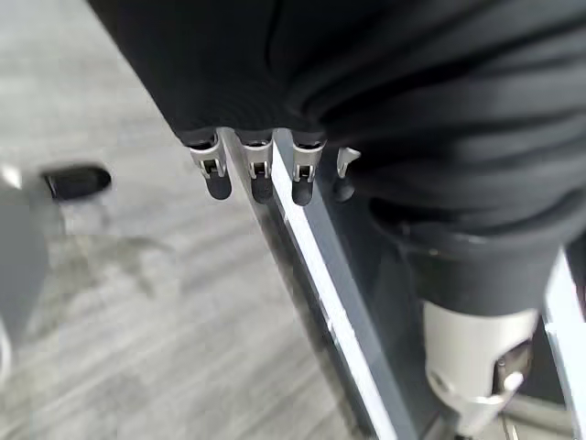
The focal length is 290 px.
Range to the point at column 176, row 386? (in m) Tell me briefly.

Relative to the camera, the point at column 176, row 386 sits at a depth of 0.560m.

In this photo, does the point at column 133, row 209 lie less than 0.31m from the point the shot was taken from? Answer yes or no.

No

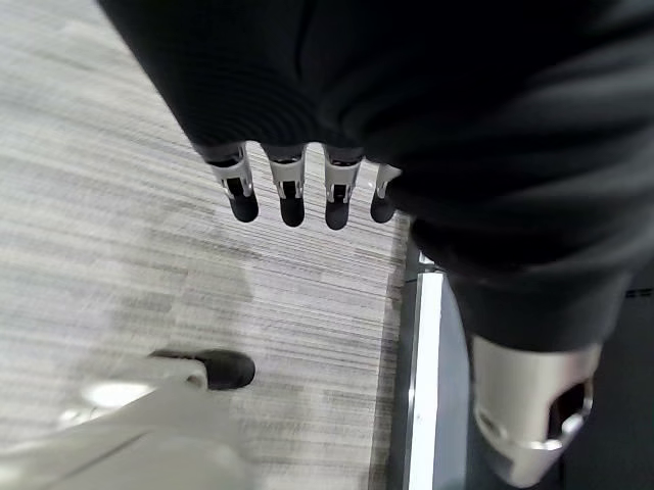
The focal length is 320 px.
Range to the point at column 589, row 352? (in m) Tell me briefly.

Relative to the camera, the point at column 589, row 352 sits at a depth of 0.066m.

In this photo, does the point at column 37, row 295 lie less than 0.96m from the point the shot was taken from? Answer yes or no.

Yes

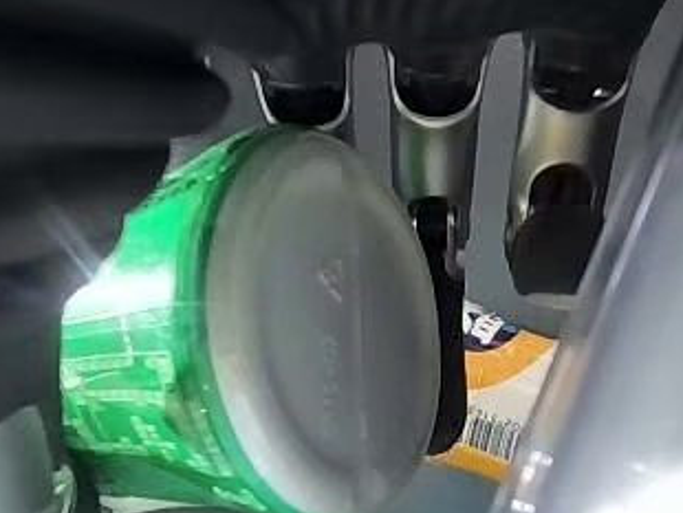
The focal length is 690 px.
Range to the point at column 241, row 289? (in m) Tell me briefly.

Relative to the camera, the point at column 241, row 289 sits at a depth of 0.088m.

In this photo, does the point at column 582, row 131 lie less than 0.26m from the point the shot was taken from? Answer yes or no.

Yes

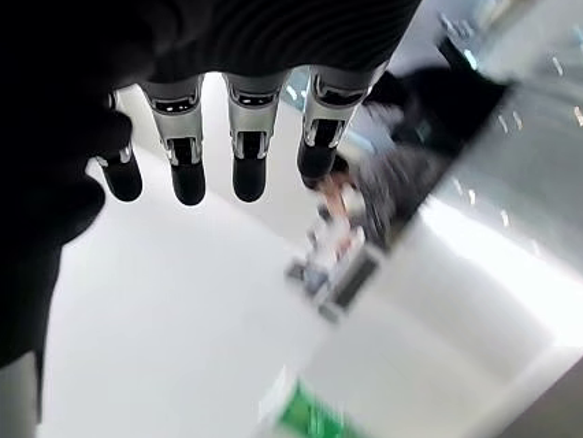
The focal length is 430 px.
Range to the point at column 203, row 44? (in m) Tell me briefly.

Relative to the camera, the point at column 203, row 44 sits at a depth of 0.082m.

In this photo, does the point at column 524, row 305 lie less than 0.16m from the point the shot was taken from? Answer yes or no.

No

